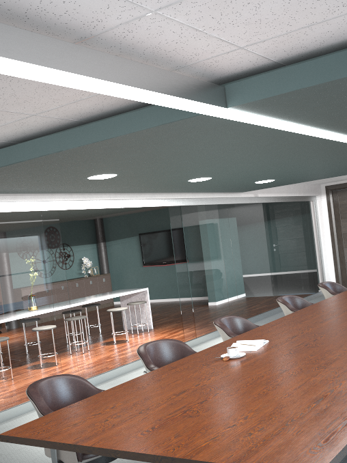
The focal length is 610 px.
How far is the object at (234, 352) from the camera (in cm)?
351.8
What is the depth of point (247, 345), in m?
3.770
